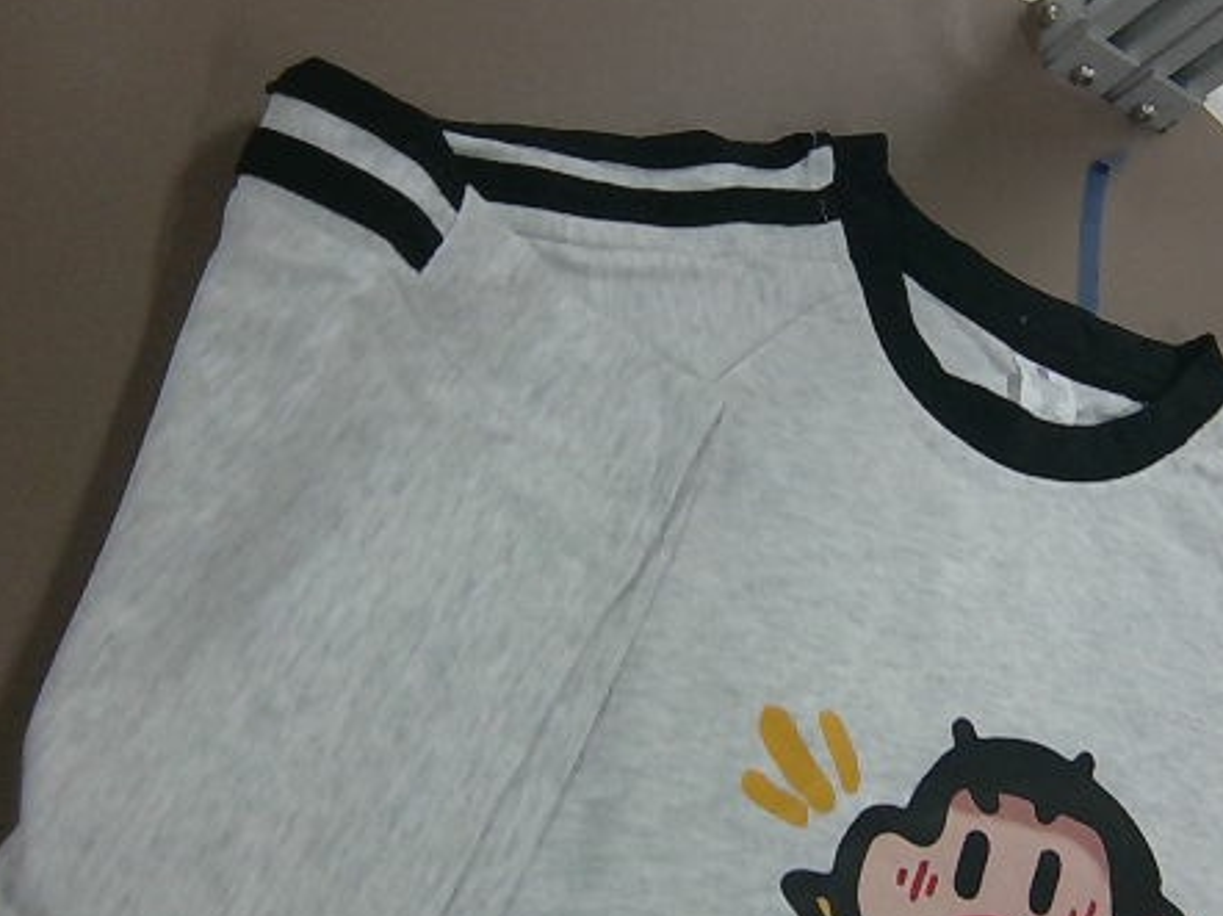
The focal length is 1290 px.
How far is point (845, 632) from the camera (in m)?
0.366
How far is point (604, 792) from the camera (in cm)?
31.4
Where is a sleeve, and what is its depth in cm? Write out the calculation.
Position in the image: (391, 538)
Edge pixels: (79, 609), (561, 790)
Span in the image = sqrt((561 - 79)^2 + (790 - 609)^2) = 515 px
Actual span: about 11.2 cm
Distance from the camera = focal length * actual span / span in the image = 1290 * 11.2 / 515 = 28.1 cm
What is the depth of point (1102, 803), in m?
0.401
